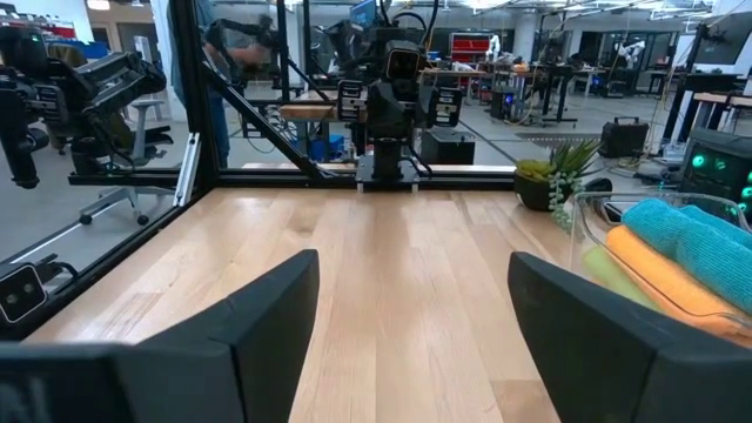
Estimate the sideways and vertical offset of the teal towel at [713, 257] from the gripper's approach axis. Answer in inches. Right 9.6 in, then down 3.0 in.
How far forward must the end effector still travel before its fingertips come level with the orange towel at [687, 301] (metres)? 0.151 m.
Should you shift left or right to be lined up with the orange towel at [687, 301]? Right.
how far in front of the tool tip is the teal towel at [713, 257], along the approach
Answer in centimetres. 16.0 cm.
